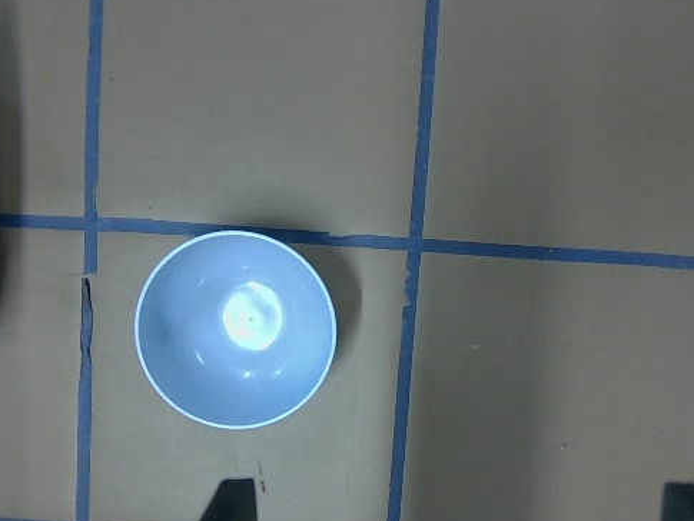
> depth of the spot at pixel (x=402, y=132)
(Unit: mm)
Estimated at 493 mm.
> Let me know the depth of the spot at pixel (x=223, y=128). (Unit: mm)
Looks like 501 mm.
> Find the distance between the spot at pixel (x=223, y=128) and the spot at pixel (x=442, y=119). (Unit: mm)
That's roughly 162 mm.
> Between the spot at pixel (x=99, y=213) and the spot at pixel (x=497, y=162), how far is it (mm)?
Close to 300 mm.
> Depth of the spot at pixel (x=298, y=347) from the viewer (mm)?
It's roughly 490 mm from the lens.
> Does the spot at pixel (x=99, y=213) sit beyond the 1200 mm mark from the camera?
no
